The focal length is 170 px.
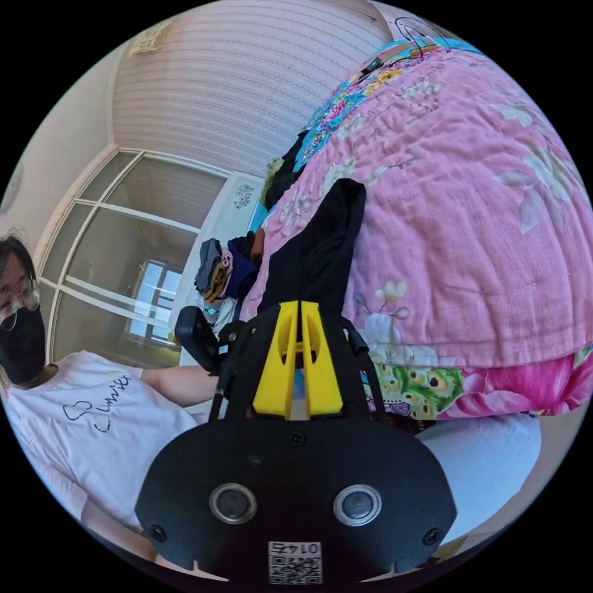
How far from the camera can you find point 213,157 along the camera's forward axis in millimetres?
1486

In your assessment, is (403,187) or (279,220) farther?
(279,220)

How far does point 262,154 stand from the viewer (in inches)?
59.11

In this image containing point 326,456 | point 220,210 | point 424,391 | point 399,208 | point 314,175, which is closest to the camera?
point 326,456

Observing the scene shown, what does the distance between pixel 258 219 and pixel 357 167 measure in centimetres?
128.5

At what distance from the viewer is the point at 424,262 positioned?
0.539 ft

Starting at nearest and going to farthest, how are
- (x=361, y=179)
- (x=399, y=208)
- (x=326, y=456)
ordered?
1. (x=326, y=456)
2. (x=399, y=208)
3. (x=361, y=179)

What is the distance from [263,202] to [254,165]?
2.857 ft

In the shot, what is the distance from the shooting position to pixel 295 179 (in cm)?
78.0

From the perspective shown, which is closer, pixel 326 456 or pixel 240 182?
pixel 326 456

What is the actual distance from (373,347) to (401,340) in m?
0.043

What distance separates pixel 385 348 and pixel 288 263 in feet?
1.150

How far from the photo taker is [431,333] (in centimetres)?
14.6

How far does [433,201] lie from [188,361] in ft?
6.141

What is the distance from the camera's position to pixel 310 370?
0.073 m

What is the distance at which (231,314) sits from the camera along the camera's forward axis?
41.36 inches

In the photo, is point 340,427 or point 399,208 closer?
point 340,427

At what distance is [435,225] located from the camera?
0.491ft

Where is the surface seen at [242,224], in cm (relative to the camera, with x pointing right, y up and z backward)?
(-51.4, 78.2, -161.7)

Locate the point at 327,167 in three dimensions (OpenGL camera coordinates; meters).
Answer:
(0.112, 0.438, -0.460)

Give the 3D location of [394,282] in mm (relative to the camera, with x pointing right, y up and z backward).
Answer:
(127, 24, -196)

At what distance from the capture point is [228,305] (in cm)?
101.3

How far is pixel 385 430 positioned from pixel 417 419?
178 mm
